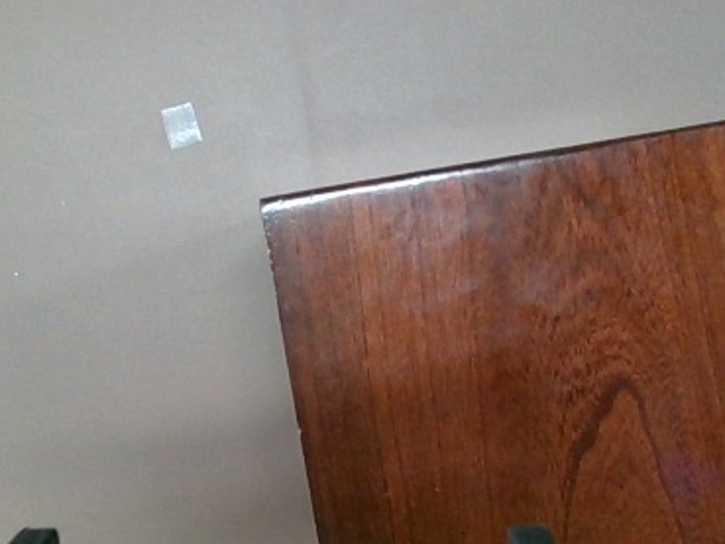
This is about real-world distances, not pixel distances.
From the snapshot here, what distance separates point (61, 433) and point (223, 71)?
0.974 feet

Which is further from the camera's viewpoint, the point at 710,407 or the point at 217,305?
the point at 217,305

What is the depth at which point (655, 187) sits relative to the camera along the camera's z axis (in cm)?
37.1

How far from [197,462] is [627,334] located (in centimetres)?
33.7

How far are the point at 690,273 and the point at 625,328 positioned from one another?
0.132 ft

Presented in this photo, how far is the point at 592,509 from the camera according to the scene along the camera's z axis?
1.234ft

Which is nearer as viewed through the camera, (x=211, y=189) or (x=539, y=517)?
(x=539, y=517)

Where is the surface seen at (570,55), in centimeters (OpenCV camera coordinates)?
(15.2, -15.9, 57.6)

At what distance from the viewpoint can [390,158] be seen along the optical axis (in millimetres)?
569

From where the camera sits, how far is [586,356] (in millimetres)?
372

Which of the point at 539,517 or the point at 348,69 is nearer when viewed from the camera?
the point at 539,517

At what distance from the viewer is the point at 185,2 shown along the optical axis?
55.1cm

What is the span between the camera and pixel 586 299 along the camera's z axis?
0.37m

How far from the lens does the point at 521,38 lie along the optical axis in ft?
1.88

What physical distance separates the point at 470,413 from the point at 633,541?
10.3 cm

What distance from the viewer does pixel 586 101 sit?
579mm

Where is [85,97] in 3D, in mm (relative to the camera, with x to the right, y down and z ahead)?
(-204, -129, 548)

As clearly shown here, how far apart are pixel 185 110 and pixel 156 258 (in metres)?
0.11

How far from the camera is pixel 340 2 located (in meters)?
0.56

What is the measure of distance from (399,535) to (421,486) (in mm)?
26

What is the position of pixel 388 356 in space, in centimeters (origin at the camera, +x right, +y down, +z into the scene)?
(1.1, 4.0, 36.4)
